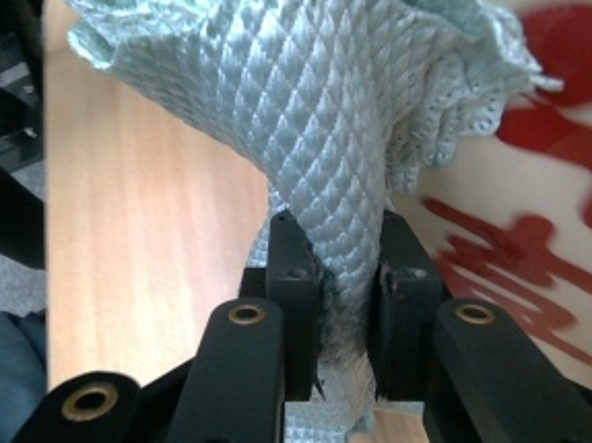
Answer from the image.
distance camera point (395, 62)
A. 3.4 cm
B. 7.0 cm
C. 4.8 cm
D. 10.1 cm
-> B.
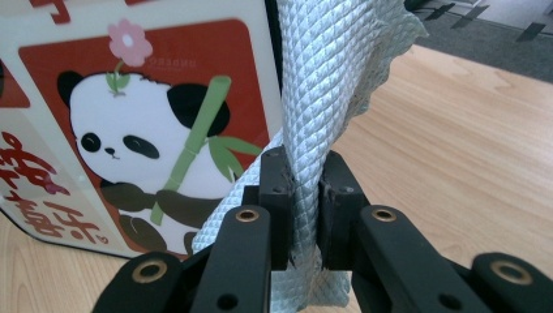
distance camera point (204, 172)
A. 31.5 cm
B. 15.3 cm
-> B.
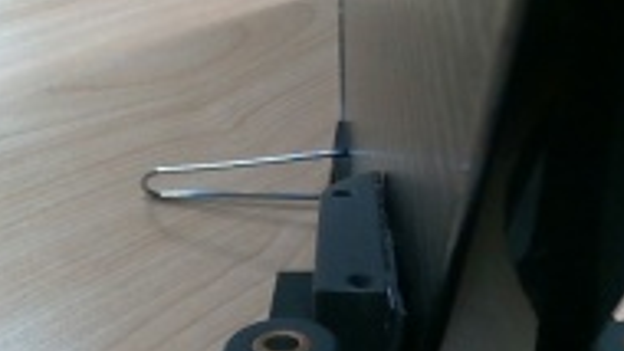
distance camera point (428, 100)
A. 8.0 cm
B. 38.3 cm
C. 17.5 cm
D. 84.0 cm
-> A.
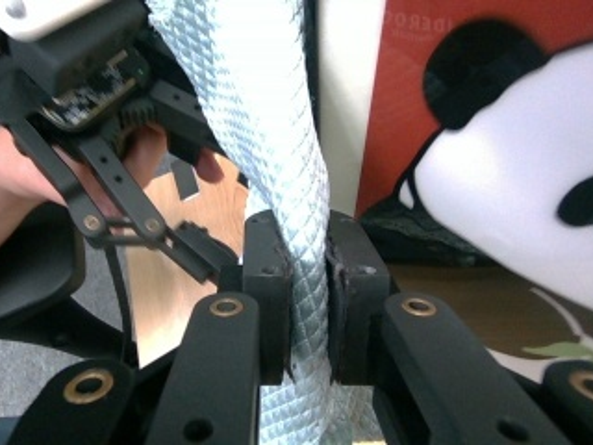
distance camera point (69, 110)
A. 8.3 cm
B. 15.1 cm
-> B.
